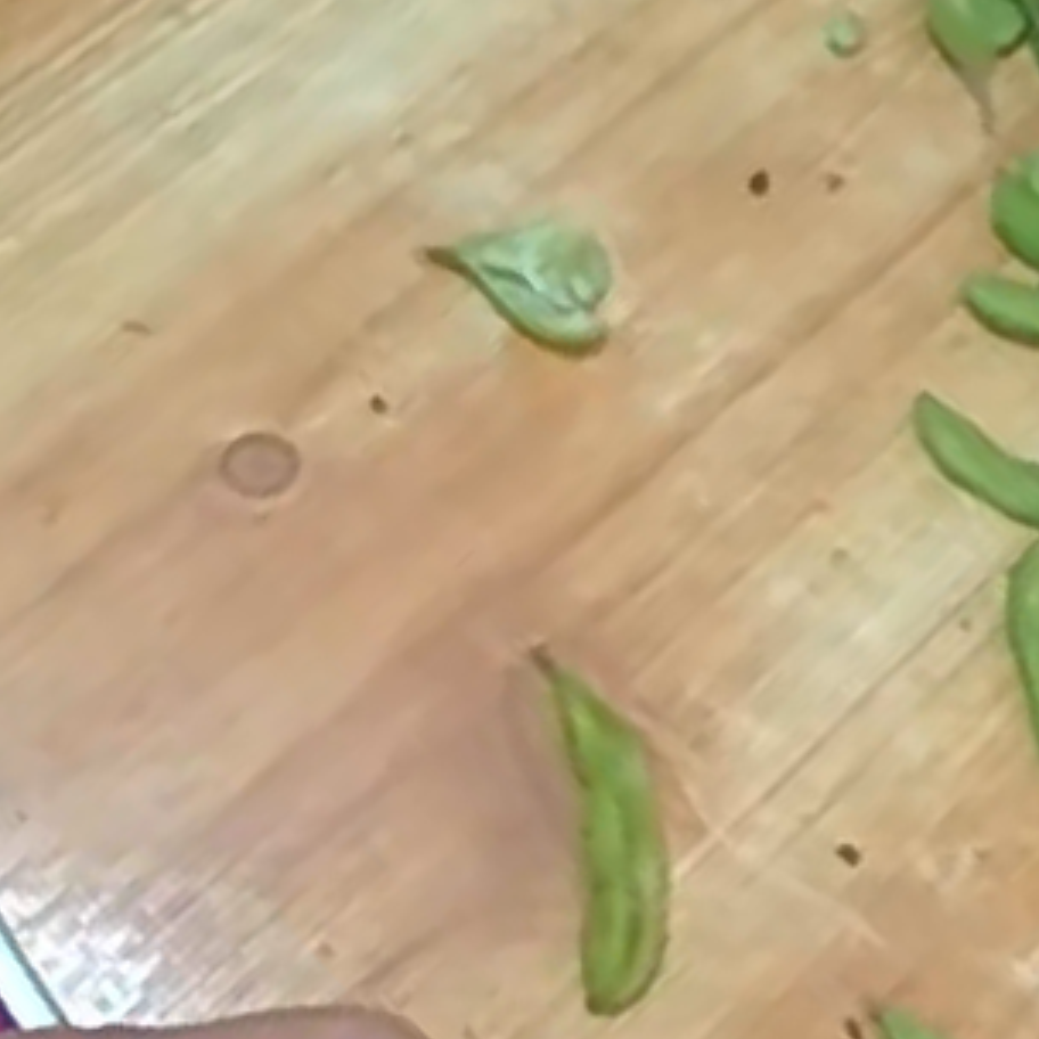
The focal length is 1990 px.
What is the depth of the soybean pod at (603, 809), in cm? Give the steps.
Opposite edges: (555, 657), (606, 1016)
Actual size ≈ 5.6 cm
Size in pixels = √((606 - 555)² + (1016 - 657)²) = 363 px
Depth = focal length × actual size / size in pixels = 1990 × 5.6 / 363 = 30.7 cm
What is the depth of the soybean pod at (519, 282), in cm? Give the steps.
Opposite edges: (471, 235), (600, 343)
Actual size ≈ 3.0 cm
Size in pixels = √((600 - 471)² + (343 - 235)²) = 168 px
Depth = focal length × actual size / size in pixels = 1990 × 3.0 / 168 = 35.5 cm
